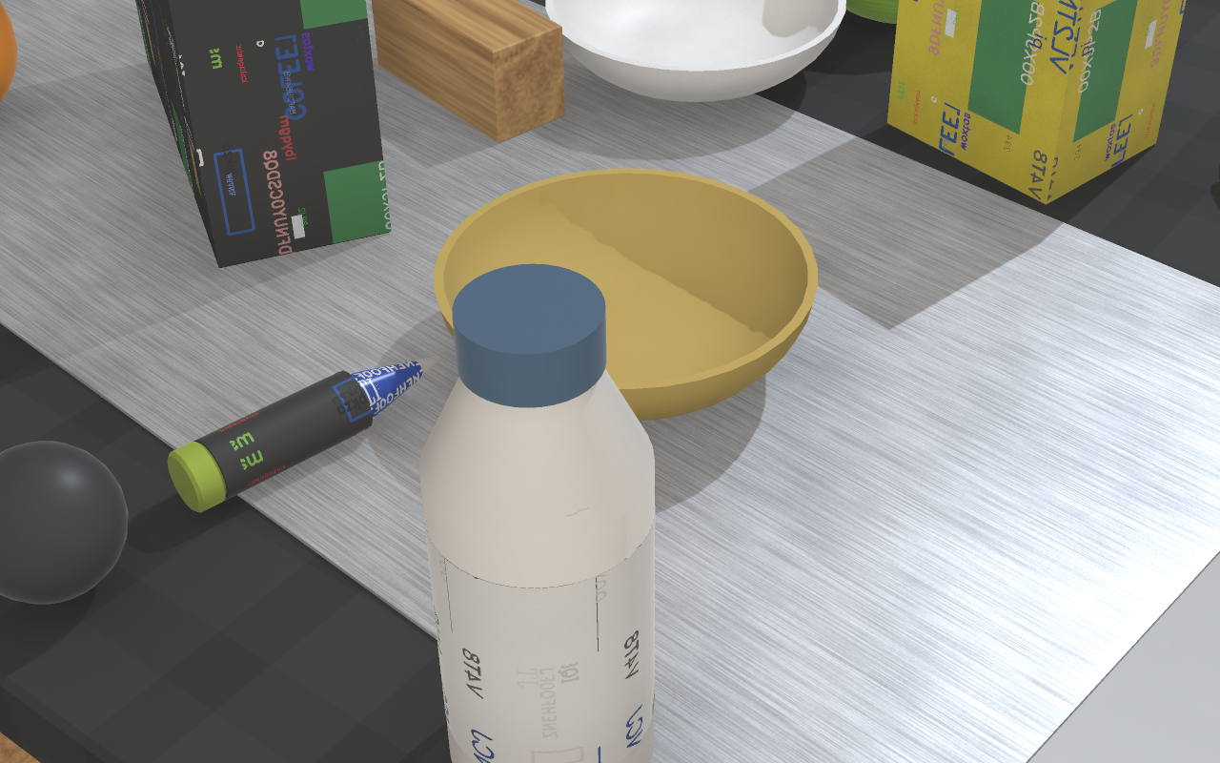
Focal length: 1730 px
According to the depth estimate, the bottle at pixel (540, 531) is 34 centimetres from the camera.
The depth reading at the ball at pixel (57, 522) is 43 centimetres.
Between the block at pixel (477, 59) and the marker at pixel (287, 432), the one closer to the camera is the marker.
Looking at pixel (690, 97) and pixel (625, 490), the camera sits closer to pixel (625, 490).
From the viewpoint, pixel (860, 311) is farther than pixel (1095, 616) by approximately 11 centimetres.
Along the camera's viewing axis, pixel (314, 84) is 55 centimetres out.
